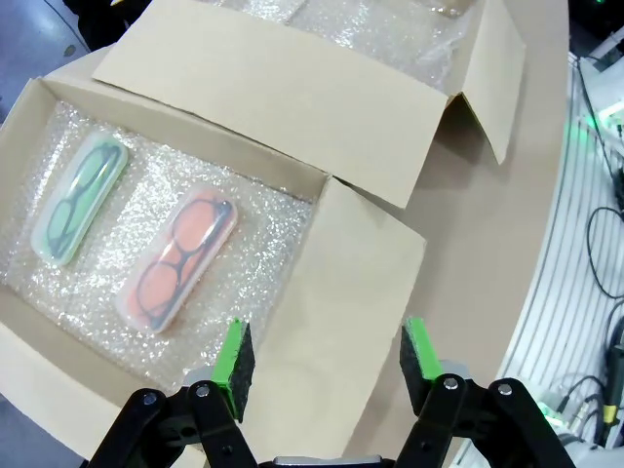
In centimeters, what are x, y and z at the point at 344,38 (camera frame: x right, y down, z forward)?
(4.3, -26.3, 41.1)

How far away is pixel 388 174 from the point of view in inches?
11.62

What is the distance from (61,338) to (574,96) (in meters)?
1.057

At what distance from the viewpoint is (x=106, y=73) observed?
309 millimetres

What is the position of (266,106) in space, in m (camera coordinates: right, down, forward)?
(-0.042, -0.124, 0.313)

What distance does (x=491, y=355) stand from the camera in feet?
1.192

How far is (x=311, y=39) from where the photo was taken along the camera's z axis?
0.982ft

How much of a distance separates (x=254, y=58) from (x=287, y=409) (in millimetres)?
315

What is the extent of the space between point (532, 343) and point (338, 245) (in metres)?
0.452

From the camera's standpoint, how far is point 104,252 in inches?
13.81

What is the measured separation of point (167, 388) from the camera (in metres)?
0.330

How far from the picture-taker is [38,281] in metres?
0.335

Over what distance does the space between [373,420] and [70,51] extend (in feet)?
7.292

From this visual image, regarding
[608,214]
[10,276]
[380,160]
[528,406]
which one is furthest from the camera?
[608,214]

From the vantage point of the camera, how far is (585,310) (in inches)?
20.69

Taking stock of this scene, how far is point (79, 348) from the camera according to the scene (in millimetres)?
312

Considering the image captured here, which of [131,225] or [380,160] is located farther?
[131,225]

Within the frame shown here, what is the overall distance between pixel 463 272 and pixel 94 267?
42.0cm

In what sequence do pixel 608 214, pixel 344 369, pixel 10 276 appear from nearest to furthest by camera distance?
1. pixel 344 369
2. pixel 10 276
3. pixel 608 214

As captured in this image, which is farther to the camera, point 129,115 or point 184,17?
point 129,115

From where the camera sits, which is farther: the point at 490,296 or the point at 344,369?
the point at 490,296

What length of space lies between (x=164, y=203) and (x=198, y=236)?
57 millimetres

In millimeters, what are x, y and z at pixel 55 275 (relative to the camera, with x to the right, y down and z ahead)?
(-303, 43, 339)
